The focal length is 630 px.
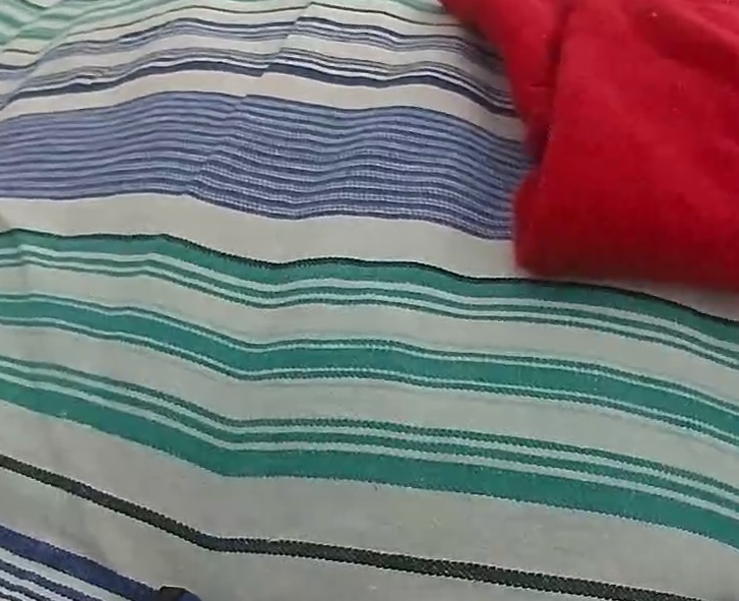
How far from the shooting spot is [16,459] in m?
0.105

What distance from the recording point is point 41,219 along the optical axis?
0.162 metres

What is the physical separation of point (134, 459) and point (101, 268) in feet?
0.188

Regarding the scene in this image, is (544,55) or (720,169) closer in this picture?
(720,169)

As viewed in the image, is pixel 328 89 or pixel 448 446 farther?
pixel 328 89

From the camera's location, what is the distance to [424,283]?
0.126 m

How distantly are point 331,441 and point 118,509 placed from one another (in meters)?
0.039

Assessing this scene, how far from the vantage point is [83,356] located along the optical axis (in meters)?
0.122

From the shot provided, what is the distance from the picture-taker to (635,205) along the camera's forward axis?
124mm

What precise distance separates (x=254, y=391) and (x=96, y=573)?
0.042 m

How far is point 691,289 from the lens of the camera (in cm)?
11.8

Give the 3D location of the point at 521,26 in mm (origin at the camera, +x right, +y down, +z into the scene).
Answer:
(43, -86, 176)

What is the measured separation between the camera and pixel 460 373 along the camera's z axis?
10.9 centimetres

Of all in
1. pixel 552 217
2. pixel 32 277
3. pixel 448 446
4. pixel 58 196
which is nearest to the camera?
pixel 448 446

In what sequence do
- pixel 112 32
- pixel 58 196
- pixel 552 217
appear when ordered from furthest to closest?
pixel 112 32 > pixel 58 196 > pixel 552 217

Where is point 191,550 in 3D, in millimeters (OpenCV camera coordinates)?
(-29, 37, 89)

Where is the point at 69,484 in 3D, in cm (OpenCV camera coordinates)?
(-5.5, 3.0, 10.0)

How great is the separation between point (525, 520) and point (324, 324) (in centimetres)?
5.3

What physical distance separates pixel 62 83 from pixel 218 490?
20.9cm

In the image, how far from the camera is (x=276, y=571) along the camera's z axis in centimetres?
8.6

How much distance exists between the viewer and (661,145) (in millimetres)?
137

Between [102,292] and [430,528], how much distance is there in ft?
0.303
